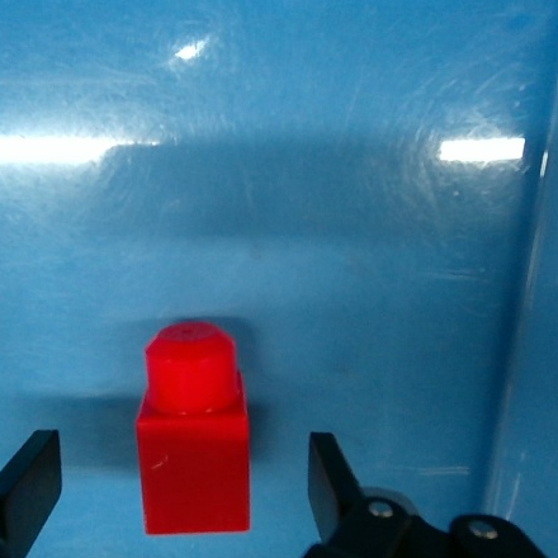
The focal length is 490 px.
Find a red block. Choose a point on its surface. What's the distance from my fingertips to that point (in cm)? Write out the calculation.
Where the fingertips would meet: pixel (183, 467), depth ≈ 16.4 cm
Red block: pixel (192, 449), depth ≈ 13.6 cm
Forward = object depth - fingertip depth = 13.6 - 16.4 = -2.8 cm
Right of the fingertips ≈ 0.4 cm
Down from the fingertips ≈ -1.6 cm
Distance = √(forward² + right² + down²) = √((-2.8)² + 0.4² + (-1.6)²) = 3.2 cm
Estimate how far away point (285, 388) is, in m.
0.17
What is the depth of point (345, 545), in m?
0.09
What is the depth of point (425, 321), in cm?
16.0
